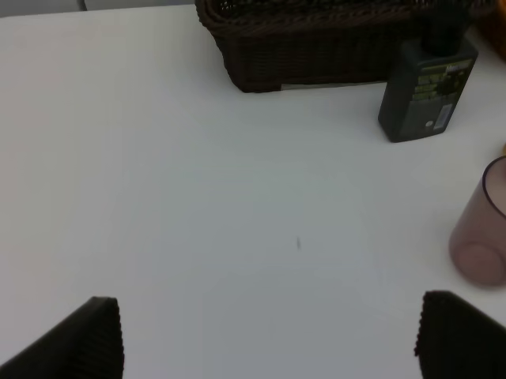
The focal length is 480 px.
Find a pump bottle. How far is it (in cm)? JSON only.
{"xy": [428, 95], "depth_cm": 46.1}
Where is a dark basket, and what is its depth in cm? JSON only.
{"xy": [317, 47], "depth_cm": 50.5}
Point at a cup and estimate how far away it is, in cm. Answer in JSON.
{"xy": [482, 237], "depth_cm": 36.0}
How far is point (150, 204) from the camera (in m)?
0.463
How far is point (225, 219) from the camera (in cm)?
45.3
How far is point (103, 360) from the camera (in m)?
0.103
